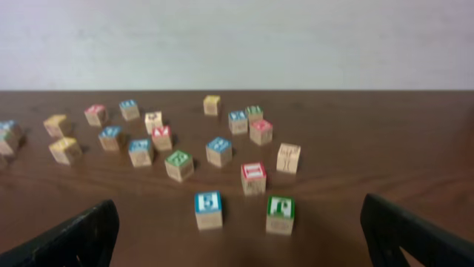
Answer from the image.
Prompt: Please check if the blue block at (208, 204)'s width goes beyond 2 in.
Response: no

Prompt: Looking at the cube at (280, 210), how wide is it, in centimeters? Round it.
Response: 3 cm

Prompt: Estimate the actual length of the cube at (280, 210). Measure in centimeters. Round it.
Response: 4 cm

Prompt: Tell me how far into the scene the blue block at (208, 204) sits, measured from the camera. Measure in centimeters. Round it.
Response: 28 cm

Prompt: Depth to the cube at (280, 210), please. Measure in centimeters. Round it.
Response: 27 cm

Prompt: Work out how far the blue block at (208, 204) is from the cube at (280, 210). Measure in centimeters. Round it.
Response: 8 cm

